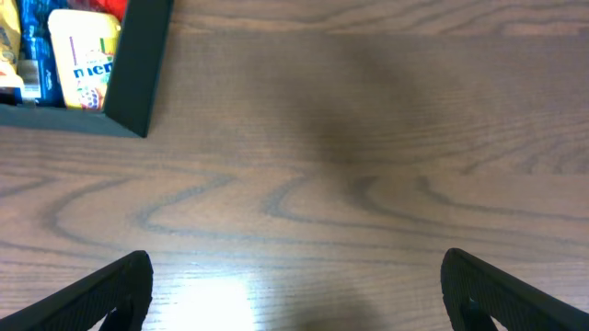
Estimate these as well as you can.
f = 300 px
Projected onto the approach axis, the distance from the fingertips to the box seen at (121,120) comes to 20 centimetres.
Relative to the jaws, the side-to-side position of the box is 16 centimetres left.
